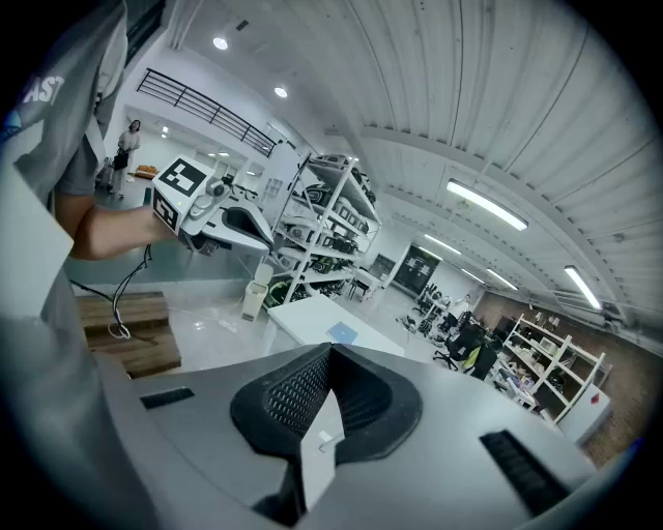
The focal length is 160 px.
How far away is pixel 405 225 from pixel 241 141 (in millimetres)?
7487

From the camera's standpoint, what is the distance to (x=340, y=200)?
176.7 centimetres

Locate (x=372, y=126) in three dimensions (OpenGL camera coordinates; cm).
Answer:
(59.4, 204.1, -175.3)

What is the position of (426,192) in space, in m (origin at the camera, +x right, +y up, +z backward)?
(1.994, 1.608, -2.793)

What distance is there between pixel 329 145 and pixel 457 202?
555.8 centimetres

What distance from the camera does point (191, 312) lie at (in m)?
1.256

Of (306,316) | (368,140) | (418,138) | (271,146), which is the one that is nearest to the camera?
(306,316)

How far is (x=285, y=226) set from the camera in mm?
1696

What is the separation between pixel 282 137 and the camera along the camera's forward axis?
19.965 feet

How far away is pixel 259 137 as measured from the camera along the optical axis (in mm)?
5411

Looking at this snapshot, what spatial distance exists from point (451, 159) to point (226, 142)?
7461 mm

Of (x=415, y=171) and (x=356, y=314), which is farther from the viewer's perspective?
(x=356, y=314)

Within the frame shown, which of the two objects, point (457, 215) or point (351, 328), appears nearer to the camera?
point (351, 328)

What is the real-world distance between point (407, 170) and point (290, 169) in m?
5.881

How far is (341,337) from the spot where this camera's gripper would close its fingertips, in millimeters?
848

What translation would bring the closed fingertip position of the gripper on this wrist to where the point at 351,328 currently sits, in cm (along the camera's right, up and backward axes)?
(14.8, -35.9, -92.1)

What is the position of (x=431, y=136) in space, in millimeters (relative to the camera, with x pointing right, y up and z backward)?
(1231, 1628, -1377)

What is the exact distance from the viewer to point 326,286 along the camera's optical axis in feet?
9.437

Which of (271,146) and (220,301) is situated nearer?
(220,301)

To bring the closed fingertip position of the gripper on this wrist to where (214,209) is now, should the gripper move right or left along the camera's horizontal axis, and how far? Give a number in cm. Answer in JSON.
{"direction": "left", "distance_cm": 16.5}

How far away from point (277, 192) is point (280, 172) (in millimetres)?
1019

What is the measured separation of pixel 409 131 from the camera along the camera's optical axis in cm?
152.4

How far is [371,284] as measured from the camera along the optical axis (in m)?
3.796

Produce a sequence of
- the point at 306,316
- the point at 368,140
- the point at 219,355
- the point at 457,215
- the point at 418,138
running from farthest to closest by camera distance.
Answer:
the point at 457,215
the point at 368,140
the point at 418,138
the point at 219,355
the point at 306,316

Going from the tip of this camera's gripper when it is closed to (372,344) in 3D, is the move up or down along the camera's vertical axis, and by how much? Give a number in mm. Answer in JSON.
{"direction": "down", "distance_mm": 447}

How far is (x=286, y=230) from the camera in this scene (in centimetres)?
168.5

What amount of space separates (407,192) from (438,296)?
457.9 centimetres
